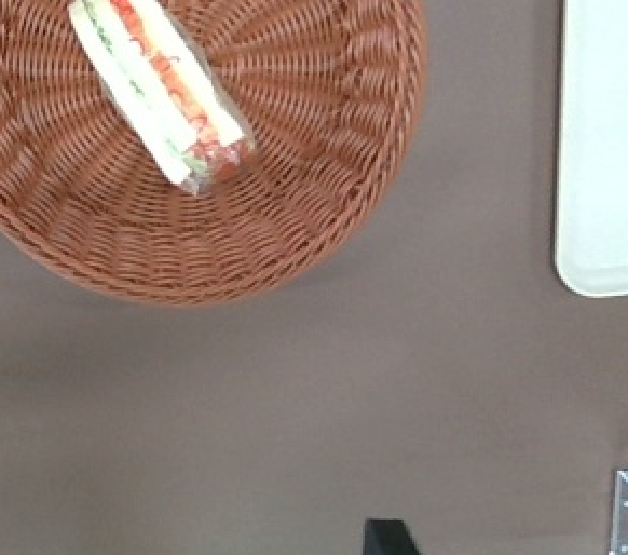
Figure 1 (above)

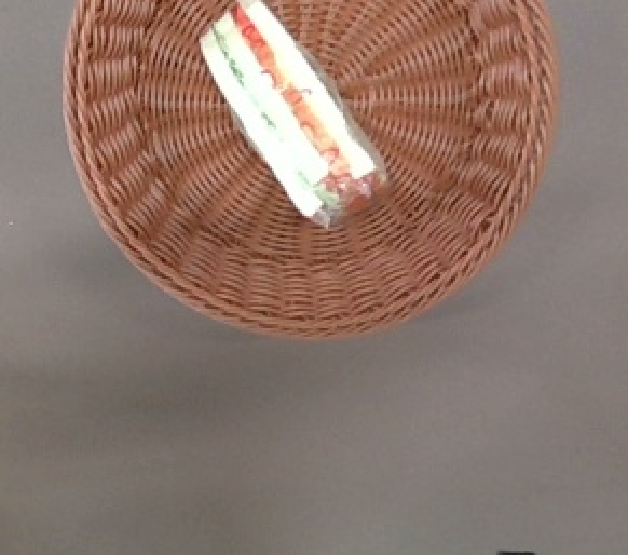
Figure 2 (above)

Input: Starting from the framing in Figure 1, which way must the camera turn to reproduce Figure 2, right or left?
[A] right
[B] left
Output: B
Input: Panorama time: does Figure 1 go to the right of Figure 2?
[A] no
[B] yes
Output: B
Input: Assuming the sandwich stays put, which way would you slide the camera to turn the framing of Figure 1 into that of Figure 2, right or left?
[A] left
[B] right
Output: A
